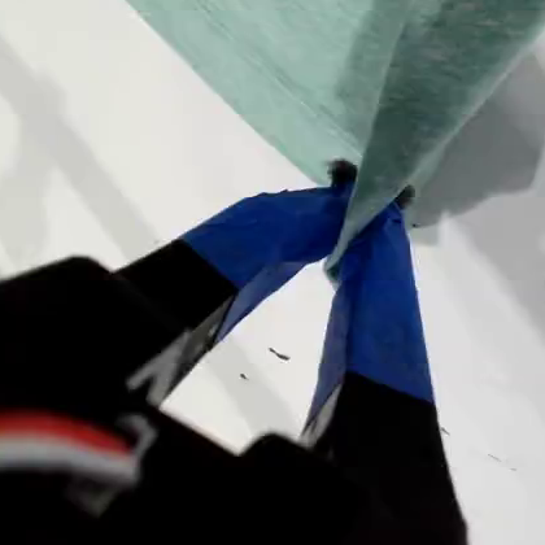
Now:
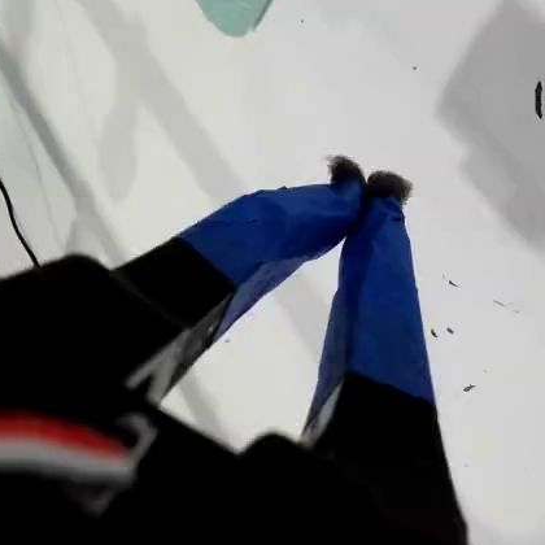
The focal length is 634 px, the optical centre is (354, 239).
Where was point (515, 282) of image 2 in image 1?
[514, 440]
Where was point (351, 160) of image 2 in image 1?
hidden
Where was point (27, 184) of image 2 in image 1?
out of view
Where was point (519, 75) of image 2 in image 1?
[534, 271]
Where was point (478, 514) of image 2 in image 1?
out of view
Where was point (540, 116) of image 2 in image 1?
out of view
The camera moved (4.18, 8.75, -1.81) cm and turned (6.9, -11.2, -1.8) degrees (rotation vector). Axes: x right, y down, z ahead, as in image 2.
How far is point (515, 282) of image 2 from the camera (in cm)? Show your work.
Match in image 1: (514, 440)
Lens distortion: small
Without the rotation = (514, 440) rotated by (-6.9, 11.2, 1.8) degrees = (658, 555)
Shift in y = 555 - 282 = 273 px
Pixels from centre = 555 - 239 = 316 px
Depth = (focal length * move down - pixels from centre * move ahead) / shift = (634 * 8.75 - 316 * (-1.81)) / 273 = (5547.5 - (-571.96)) / 273 = 6119.46 / 273 = 22.4 cm
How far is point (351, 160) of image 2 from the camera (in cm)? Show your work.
Match in image 1: hidden, so can't triangulate
Estimated depth: about 25.6 cm
